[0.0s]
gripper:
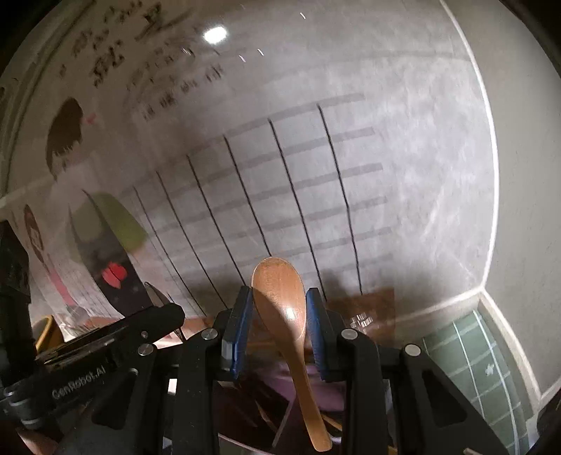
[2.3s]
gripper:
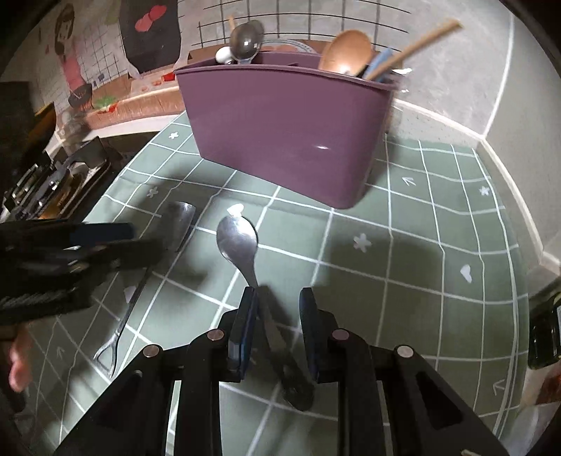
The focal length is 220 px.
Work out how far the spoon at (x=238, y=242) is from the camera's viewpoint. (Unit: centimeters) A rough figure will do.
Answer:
15 cm
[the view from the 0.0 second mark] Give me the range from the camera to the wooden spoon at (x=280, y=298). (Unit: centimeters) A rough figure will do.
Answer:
11 cm
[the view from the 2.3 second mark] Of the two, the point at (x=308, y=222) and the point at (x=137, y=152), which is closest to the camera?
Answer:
the point at (x=308, y=222)
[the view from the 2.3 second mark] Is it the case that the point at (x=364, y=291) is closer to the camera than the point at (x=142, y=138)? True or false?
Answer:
true
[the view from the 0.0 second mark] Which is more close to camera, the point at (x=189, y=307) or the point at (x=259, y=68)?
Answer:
the point at (x=259, y=68)
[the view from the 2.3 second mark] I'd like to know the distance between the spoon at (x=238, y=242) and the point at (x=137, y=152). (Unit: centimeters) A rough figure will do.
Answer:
23 cm
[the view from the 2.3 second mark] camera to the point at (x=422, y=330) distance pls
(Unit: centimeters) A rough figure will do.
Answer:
11 cm
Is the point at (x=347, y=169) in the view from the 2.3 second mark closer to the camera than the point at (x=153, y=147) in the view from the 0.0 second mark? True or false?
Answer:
true
